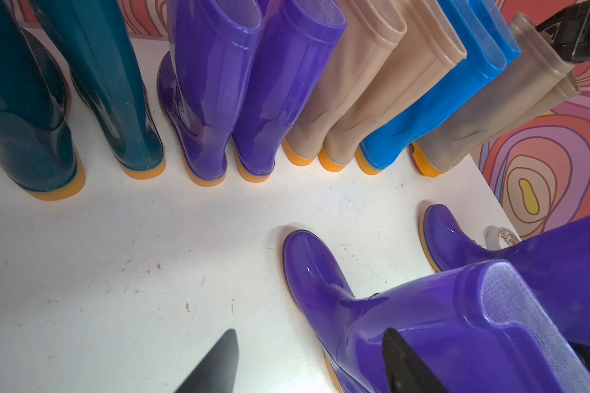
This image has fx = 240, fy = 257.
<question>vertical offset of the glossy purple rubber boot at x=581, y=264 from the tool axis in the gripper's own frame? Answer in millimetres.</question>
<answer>The gripper's vertical error to the glossy purple rubber boot at x=581, y=264, expressed in its own frame, is 107 mm down.</answer>
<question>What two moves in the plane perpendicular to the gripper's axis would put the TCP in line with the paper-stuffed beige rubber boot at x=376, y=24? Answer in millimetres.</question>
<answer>Move the gripper 65 mm right and 134 mm up.</answer>
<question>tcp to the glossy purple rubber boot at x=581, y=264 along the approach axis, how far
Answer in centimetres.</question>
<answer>Something like 17.5 cm.</answer>
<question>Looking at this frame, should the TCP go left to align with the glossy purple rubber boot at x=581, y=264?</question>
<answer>no</answer>
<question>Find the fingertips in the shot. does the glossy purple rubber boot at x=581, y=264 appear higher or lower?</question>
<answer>In the shot, the glossy purple rubber boot at x=581, y=264 appears higher than the fingertips.</answer>
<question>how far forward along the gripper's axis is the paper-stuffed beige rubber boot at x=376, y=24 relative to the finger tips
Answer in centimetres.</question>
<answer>Estimated 22.1 cm.</answer>
